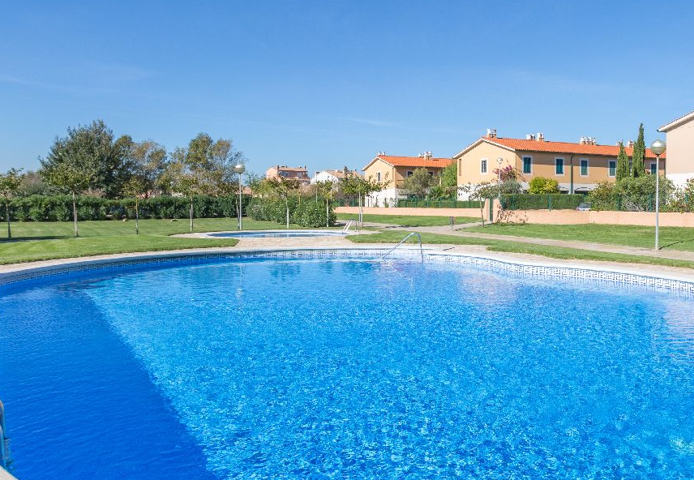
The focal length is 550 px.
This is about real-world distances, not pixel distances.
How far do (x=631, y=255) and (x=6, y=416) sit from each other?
1550cm

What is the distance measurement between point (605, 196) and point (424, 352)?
84.9 feet

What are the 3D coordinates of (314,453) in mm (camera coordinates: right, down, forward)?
(-264, 1788, 4716)

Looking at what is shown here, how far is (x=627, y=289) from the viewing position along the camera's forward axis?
1186cm

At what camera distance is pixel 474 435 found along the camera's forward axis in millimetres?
4978

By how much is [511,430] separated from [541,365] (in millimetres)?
2134

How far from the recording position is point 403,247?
1880 centimetres

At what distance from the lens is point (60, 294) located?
1213 centimetres

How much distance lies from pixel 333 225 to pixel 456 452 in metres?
25.9

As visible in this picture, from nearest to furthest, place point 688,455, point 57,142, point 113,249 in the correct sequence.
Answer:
point 688,455
point 113,249
point 57,142

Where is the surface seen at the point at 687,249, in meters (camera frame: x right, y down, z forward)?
(10.88, 0.29, 17.29)

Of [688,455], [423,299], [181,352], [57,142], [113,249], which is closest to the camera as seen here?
[688,455]

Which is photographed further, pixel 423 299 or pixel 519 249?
pixel 519 249

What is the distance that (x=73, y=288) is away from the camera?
12899mm

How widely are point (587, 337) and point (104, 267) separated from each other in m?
12.6

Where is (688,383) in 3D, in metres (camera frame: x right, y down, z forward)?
(3.89, 1.62, 6.23)

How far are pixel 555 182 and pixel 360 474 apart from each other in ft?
144

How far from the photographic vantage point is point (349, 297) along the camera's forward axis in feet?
37.8

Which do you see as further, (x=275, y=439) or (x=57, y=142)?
(x=57, y=142)

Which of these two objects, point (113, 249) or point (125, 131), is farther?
point (125, 131)

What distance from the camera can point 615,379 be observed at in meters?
6.37

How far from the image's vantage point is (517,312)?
9.98 metres

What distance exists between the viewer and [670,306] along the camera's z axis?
10246 millimetres
